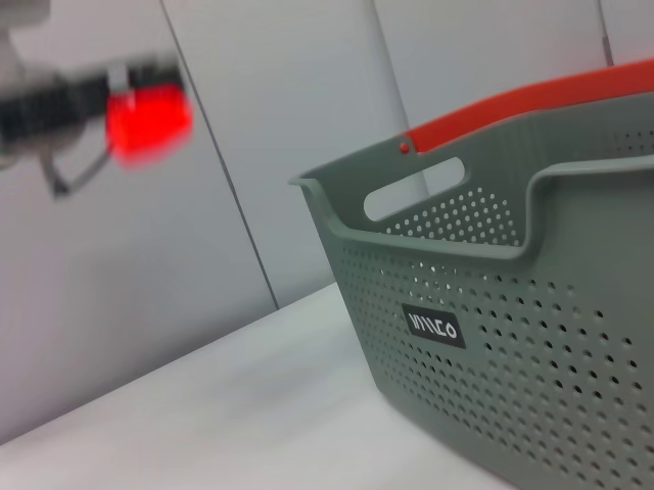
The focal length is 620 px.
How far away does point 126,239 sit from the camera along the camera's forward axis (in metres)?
0.781

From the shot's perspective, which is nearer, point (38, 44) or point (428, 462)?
point (428, 462)

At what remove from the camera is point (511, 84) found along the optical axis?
2.118 ft

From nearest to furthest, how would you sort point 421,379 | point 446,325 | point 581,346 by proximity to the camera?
point 581,346, point 446,325, point 421,379

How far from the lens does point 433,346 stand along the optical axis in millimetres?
379

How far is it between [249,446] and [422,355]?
200 millimetres

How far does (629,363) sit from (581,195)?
0.249 feet

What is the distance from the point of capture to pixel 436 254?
0.325 metres

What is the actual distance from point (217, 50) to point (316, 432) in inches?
20.25

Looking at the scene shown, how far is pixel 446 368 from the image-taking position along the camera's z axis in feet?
1.234

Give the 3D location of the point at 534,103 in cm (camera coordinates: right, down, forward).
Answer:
(18.0, -12.8, 55.8)

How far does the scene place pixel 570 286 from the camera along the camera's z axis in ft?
0.853

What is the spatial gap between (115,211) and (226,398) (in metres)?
0.294

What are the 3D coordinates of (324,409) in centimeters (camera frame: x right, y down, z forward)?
(-0.8, 14.1, 53.6)

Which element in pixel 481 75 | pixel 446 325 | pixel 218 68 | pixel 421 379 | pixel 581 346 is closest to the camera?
pixel 581 346

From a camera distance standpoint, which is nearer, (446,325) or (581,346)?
(581,346)

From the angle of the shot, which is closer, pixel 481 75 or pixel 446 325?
pixel 446 325

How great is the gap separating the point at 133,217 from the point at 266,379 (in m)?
0.290

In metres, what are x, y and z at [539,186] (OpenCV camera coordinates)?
(0.080, -0.023, 0.242)

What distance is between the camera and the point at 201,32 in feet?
2.579

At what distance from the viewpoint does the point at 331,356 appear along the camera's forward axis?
2.087ft

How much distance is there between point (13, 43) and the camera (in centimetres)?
70.3

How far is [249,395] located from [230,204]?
0.305 meters
